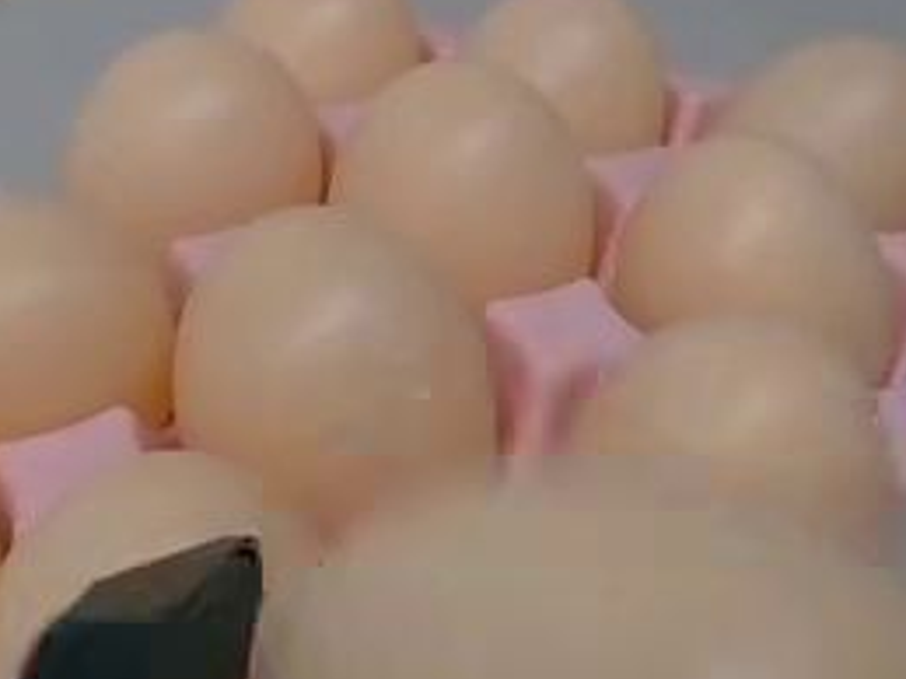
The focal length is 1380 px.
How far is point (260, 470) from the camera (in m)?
0.152
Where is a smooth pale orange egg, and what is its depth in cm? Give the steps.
Pixel: (194, 134)
Edge pixels: (69, 171), (305, 96)
Size in pixels = sqrt((305 - 69)^2 + (171 - 96)^2) = 248 px
True size ≈ 3.7 cm
Depth = focal length * true size / size in pixels = 1380 * 3.7 / 248 = 20.6 cm
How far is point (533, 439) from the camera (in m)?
0.169
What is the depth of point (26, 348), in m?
0.157
